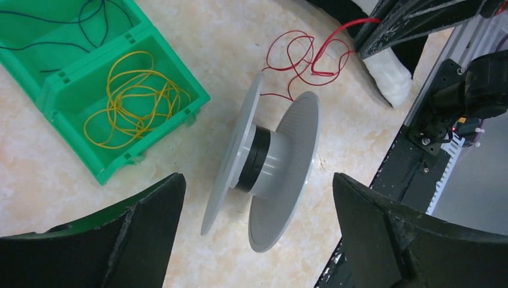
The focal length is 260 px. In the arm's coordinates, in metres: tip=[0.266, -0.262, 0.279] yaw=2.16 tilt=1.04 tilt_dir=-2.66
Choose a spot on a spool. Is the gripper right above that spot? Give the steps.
Spool: pixel (269, 156)
Where the gripper would land: (235, 182)
Error right in the image ≈ 0.034 m
Error up in the image ≈ 0.028 m
Image right, in the arm's axes = (cos(yaw), sin(yaw)) = (cos(2.16), sin(2.16)) = (-0.556, 0.831)
Image up, in the arm's axes = (-sin(yaw), cos(yaw)) = (-0.831, -0.556)
Move = error right · image right + error up · image up = 0.034 · (-0.556, 0.831) + 0.028 · (-0.831, -0.556) = (-0.042, 0.013) m
Target = tip + move = (0.266, -0.262) + (-0.042, 0.013) = (0.224, -0.249) m
Distance to move = √((-0.042)² + 0.013²) = 0.044 m
Lined up (within 0.02 m)? 0.044 ≥ 0.02, so no
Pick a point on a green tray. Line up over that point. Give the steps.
Green tray: pixel (66, 92)
Where the gripper would land: (235, 182)
Error right in the image ≈ -0.202 m
Error up in the image ≈ 0.108 m
Image right, in the arm's axes = (cos(yaw), sin(yaw)) = (cos(2.16), sin(2.16)) = (-0.556, 0.831)
Image up, in the arm's axes = (-sin(yaw), cos(yaw)) = (-0.831, -0.556)
Move = error right · image right + error up · image up = -0.202 · (-0.556, 0.831) + 0.108 · (-0.831, -0.556) = (0.023, -0.228) m
Target = tip + move = (0.266, -0.262) + (0.023, -0.228) = (0.289, -0.490) m
Distance to move = √(0.023² + (-0.228)²) = 0.229 m
Lined up before moving (within 0.02 m)? 0.229 ≥ 0.02, so no
